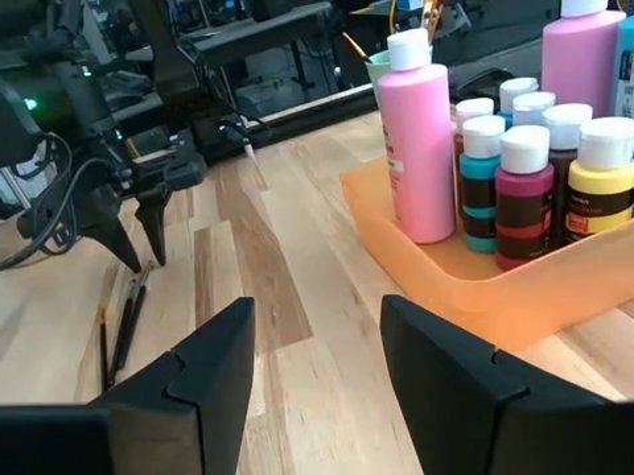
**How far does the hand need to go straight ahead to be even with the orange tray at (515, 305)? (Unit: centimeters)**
10.3 centimeters

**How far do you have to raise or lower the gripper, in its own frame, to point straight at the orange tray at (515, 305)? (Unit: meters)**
0.057 meters down

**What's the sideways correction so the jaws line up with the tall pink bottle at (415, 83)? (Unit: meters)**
0.079 meters to the right

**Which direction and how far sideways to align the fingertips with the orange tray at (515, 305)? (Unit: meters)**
0.112 meters to the right

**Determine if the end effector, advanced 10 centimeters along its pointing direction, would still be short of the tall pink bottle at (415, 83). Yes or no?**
yes

